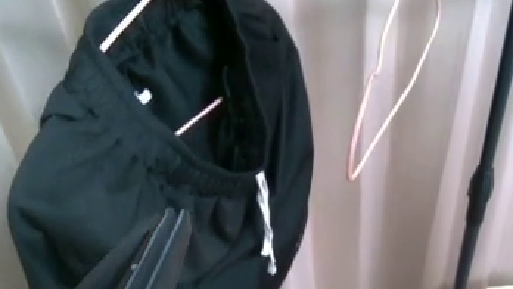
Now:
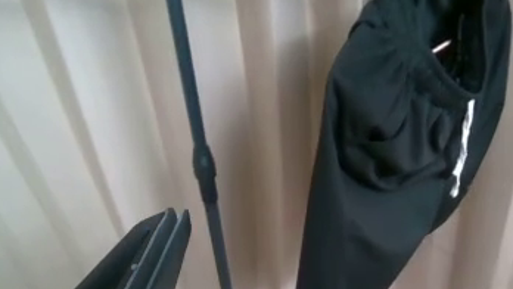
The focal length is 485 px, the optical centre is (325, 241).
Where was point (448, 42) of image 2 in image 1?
[217, 101]
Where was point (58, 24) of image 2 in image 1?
out of view
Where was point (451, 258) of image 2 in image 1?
out of view
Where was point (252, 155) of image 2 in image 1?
hidden
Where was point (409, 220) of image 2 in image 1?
out of view
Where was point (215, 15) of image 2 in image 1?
out of view
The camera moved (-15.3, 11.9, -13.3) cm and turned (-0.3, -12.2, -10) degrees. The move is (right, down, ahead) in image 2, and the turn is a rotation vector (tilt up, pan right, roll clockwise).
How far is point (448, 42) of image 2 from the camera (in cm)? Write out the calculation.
Same point in image 1: (217, 101)
Lens distortion: small
Corrected for the turn = (217, 101) rotated by (0.3, 12.2, 10) degrees = (347, 93)
Parallax in x = 347 − 448 = -101 px
Pixels from centre = 347 − 325 = 22 px
Depth = (focal length × move right − pixels from centre × move ahead) ÷ parallax = (485 × (-15.3) − 22 × (-13.3)) ÷ (-101) = (-7420.5 − (-292.6)) ÷ (-101) = -7127.9 ÷ (-101) = 70.6 cm
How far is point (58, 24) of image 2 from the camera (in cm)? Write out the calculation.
Same point in image 1: out of view, so can't triangulate
Depth by eye ≈ 95.9 cm
